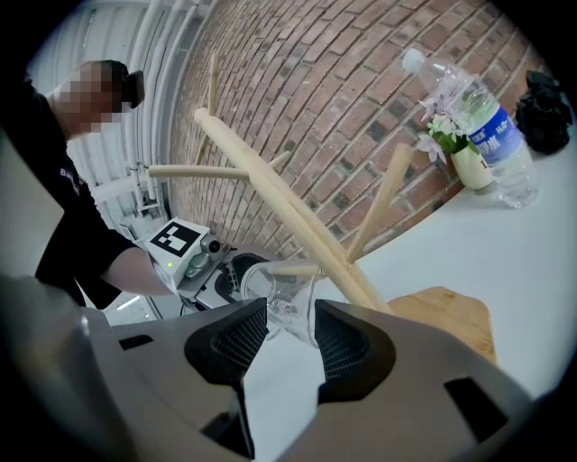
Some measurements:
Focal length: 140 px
The point at (170, 207) is at a depth of 1751 mm.
The point at (342, 186) is at a depth of 351 mm.
The point at (227, 294) is at a depth of 149 mm.
The point at (310, 201) is at a depth of 425 mm.
